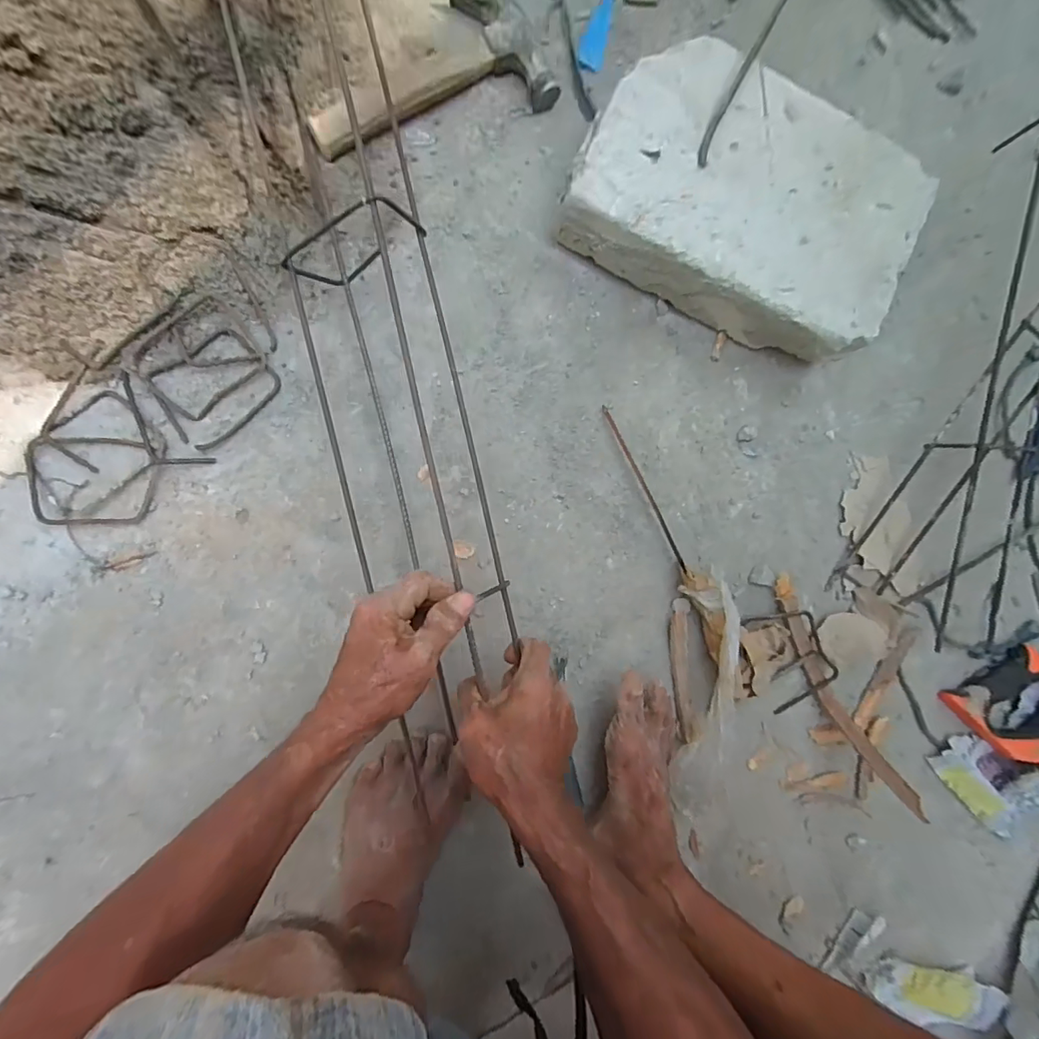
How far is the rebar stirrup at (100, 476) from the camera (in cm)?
43.1
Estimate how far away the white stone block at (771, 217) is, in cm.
48.3
